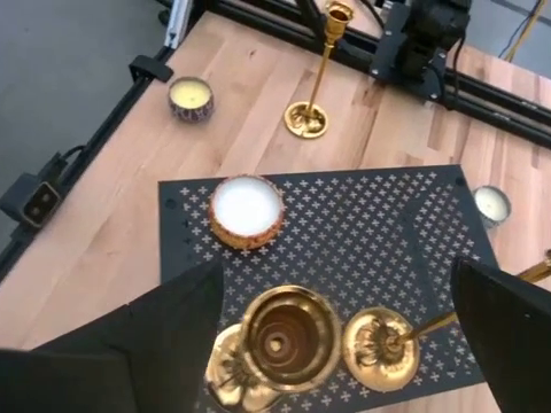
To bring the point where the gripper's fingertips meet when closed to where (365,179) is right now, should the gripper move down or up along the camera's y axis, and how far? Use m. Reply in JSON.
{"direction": "up", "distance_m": 0.047}

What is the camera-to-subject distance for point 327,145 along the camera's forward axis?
55.9 cm

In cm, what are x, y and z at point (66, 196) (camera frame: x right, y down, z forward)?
(-25.6, -1.2, 47.7)

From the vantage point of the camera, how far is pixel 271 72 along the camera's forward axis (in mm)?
608

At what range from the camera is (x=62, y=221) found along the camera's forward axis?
0.463 m

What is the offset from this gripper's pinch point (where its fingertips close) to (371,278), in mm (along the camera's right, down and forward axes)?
(69, 46, 226)

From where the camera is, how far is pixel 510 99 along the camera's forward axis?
0.629 m

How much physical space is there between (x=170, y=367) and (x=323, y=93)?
0.584 m

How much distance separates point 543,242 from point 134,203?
58.8cm

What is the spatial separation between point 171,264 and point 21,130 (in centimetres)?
142.3

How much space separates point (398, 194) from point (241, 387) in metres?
0.234

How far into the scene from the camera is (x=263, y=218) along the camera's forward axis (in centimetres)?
30.8

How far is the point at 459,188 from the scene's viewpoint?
15.25 inches

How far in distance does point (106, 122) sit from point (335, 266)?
0.388 m

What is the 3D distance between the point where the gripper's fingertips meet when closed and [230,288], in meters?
0.221

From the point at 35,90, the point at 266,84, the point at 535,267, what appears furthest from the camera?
the point at 35,90

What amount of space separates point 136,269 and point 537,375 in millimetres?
438

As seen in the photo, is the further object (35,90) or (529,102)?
(35,90)

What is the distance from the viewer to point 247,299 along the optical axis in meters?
0.313

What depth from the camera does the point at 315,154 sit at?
1.802 ft

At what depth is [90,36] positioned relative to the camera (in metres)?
1.670

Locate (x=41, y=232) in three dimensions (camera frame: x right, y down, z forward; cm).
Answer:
(-27.2, 3.0, 45.5)

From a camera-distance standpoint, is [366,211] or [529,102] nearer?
[366,211]

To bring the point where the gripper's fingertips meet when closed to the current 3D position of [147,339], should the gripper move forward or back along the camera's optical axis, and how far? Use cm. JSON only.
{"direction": "back", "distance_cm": 4.7}

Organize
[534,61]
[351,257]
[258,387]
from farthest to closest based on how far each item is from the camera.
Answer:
1. [534,61]
2. [351,257]
3. [258,387]

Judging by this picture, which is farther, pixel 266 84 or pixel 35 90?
pixel 35 90

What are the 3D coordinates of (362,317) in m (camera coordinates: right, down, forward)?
(0.074, 0.094, 0.310)
